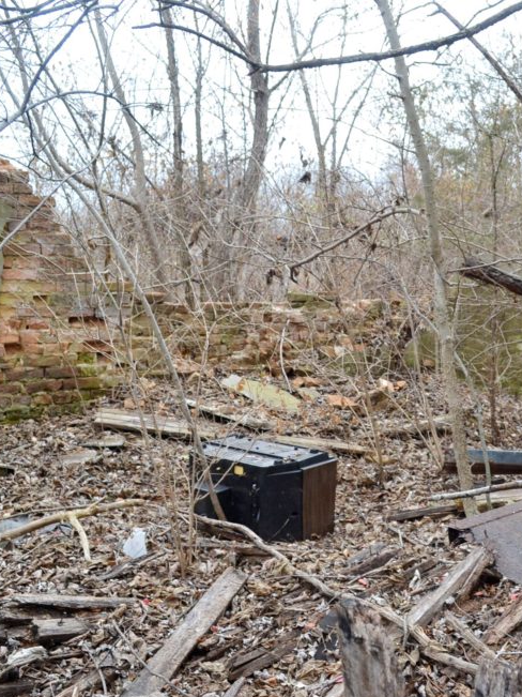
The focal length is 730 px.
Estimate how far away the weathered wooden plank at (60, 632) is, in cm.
347.2
